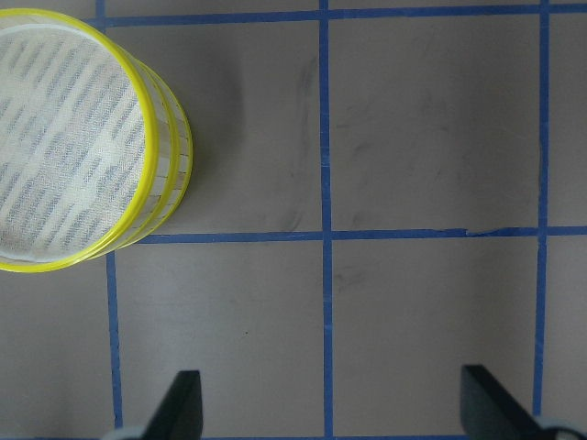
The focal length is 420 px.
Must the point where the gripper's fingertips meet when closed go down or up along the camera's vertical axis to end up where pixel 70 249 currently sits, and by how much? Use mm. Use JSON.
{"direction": "up", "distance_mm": 31}

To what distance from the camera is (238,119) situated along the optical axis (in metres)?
0.460

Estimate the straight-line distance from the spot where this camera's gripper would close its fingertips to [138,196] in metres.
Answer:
0.243

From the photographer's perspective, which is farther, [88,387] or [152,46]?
[88,387]

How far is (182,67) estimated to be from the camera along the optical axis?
457 mm

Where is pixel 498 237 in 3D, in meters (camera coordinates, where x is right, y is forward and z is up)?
(0.219, 0.464, -0.023)

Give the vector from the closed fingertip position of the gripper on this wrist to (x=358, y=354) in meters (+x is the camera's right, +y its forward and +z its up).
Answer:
(0.056, 0.317, -0.094)

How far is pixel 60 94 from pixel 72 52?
0.126 ft

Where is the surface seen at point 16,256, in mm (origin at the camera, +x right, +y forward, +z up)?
(-248, 371, -34)

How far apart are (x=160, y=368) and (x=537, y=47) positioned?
0.544m

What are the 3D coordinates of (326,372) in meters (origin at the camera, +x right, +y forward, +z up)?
(0.030, 0.479, -0.176)

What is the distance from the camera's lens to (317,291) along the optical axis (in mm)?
472

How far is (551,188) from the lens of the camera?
1.506ft

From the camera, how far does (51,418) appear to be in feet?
1.606

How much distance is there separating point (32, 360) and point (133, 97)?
1.093 feet

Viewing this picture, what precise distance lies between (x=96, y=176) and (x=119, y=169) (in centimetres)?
2.2

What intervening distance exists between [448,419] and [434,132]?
32.3 cm

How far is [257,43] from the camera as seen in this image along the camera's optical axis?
453 mm

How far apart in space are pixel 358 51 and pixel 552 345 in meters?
0.389

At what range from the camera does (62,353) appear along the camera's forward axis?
48.3 centimetres

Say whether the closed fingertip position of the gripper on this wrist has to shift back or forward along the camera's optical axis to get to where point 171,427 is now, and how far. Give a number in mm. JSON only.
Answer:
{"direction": "back", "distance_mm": 49}

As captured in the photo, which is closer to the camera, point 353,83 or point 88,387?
point 353,83

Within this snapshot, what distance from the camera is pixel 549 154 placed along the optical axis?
457 mm

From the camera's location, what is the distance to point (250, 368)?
0.480 meters
